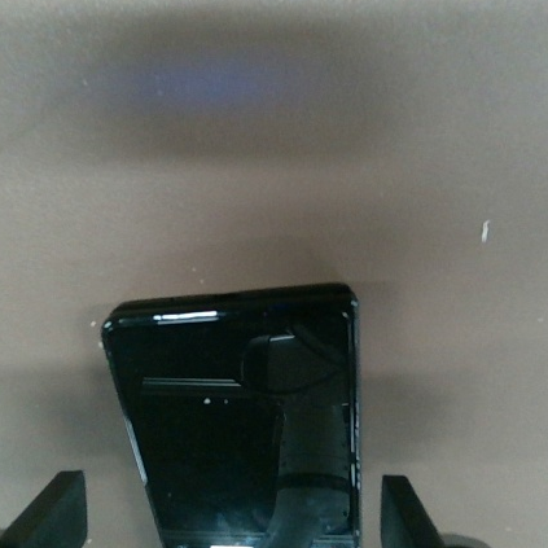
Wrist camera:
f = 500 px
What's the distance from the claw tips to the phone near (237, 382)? Approximately 1.6 inches.
